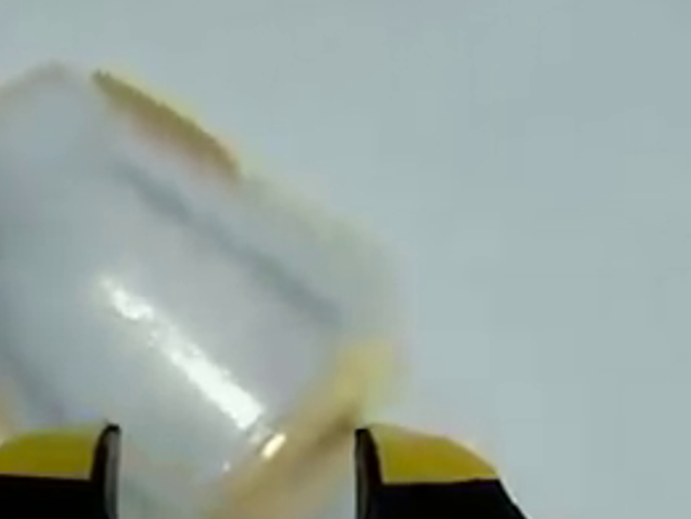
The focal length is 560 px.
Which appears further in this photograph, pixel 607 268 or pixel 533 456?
pixel 607 268

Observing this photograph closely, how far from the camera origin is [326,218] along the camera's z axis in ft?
0.772

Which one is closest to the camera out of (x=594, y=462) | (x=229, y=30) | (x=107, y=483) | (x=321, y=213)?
(x=107, y=483)

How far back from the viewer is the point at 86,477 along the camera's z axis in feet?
0.272

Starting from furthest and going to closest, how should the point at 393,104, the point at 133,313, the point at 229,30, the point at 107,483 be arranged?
the point at 229,30, the point at 393,104, the point at 133,313, the point at 107,483

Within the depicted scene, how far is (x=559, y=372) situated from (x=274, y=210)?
135mm

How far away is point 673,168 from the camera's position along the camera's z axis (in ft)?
0.800

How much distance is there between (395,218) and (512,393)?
0.087 metres

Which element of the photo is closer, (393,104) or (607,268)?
(607,268)

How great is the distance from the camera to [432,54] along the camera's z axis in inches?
10.94

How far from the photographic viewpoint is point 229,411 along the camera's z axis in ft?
0.652

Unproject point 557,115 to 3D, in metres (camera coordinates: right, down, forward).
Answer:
(0.107, -0.067, 0.259)

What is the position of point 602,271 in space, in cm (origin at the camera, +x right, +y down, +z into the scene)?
(11.0, 0.8, 22.2)

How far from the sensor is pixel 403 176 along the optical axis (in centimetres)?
24.4

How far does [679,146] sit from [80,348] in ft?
0.974

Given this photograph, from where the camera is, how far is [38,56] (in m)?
0.290

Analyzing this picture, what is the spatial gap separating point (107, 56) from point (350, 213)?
0.573 ft

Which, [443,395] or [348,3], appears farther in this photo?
[348,3]

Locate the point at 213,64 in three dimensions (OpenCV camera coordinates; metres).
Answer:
(-0.068, -0.103, 0.279)

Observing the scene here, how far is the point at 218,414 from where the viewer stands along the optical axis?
0.198 m

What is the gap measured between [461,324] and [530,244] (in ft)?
0.153

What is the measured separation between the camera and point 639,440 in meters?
0.190

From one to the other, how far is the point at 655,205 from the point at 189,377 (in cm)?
21.7
